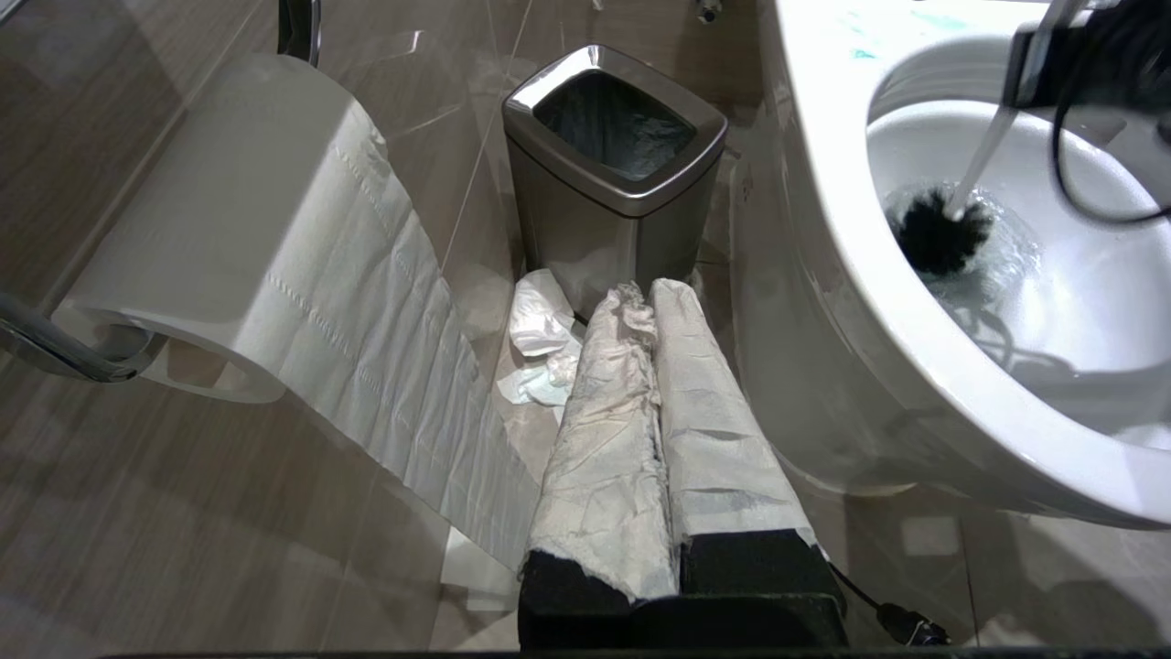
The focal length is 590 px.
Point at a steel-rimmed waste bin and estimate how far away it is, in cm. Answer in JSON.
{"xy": [616, 135], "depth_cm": 76.3}
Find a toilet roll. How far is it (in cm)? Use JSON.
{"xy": [266, 254], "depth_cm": 16.4}
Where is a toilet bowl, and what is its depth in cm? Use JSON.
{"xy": [977, 387], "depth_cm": 36.4}
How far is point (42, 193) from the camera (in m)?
0.20
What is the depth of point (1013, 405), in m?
0.36
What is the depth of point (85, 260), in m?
0.22
